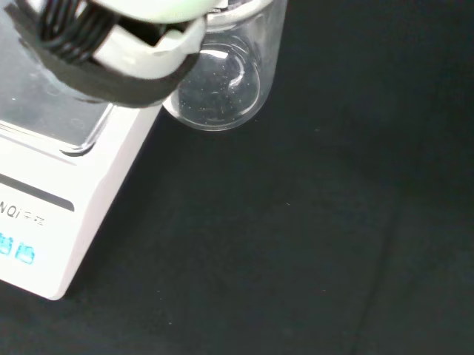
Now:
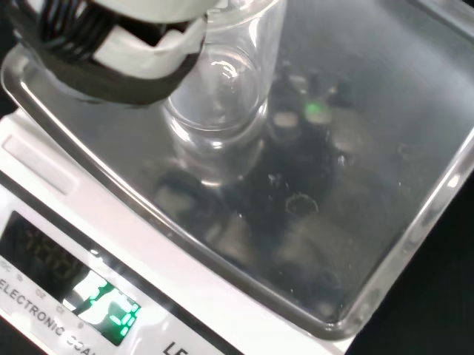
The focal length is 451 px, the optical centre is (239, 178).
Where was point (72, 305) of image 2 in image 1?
out of view
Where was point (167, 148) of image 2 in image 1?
out of view
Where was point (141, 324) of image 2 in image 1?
out of view
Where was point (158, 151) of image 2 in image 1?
out of view
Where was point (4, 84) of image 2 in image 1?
out of view
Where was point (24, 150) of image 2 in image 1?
out of view
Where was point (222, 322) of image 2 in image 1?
[16, 170]
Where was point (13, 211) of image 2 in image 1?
out of view
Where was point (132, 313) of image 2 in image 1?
out of view
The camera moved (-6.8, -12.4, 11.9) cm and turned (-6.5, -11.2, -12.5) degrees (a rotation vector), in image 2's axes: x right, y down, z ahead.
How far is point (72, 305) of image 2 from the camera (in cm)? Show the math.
Match in image 1: out of view, so can't triangulate
Depth by eye ≈ 20.9 cm
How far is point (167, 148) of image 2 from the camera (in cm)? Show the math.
Match in image 1: out of view, so can't triangulate
Depth by eye ≈ 19.4 cm
